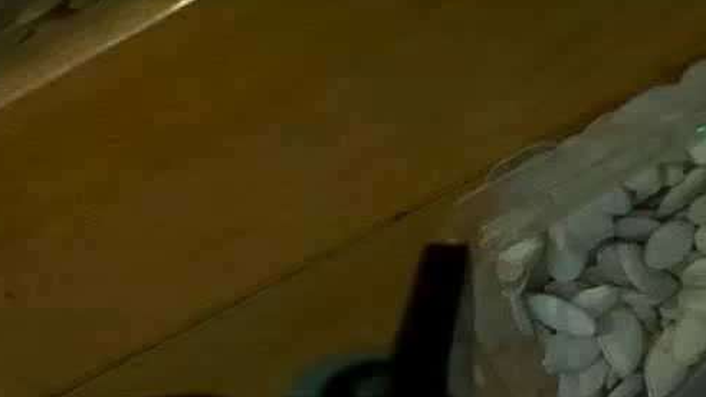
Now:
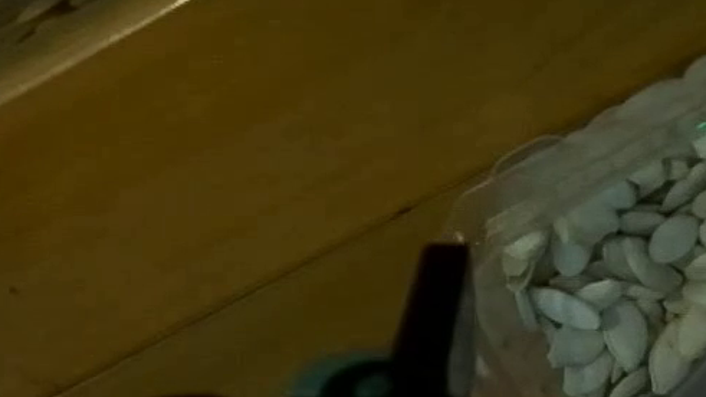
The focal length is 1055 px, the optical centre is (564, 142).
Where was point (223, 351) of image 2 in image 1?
[219, 356]
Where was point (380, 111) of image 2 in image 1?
[376, 116]
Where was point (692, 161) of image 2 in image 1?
[687, 167]
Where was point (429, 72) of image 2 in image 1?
[425, 77]
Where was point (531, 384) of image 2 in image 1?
[526, 391]
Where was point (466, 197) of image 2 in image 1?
[462, 203]
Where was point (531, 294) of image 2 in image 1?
[526, 300]
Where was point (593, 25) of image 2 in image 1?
[589, 30]
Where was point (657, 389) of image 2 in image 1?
[653, 394]
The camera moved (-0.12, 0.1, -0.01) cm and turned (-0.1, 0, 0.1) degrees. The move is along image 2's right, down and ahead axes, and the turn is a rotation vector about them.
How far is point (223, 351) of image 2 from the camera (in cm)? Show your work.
Match in image 1: (219, 356)
Lens distortion: small
With the camera's turn undone = (219, 356) rotated by (0.1, 0, -0.1) degrees = (219, 355)
Disparity in x = 219 - 223 = -4 px, too small to triangulate
Estimated depth ≈ 31.7 cm
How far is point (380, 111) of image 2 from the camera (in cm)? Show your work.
Match in image 1: (376, 116)
Lens distortion: small
With the camera's turn undone = (376, 116) rotated by (0.1, 0, -0.1) degrees = (376, 114)
Disparity in x = 376 - 380 = -4 px, too small to triangulate
Estimated depth ≈ 29.0 cm
